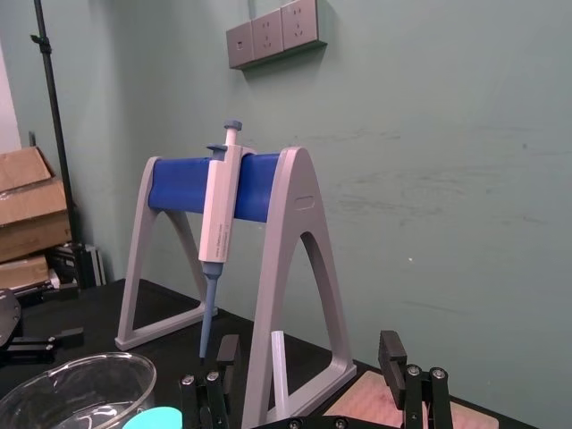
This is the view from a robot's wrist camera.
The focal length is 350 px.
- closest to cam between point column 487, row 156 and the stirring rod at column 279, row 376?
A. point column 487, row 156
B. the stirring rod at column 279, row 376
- B. the stirring rod at column 279, row 376
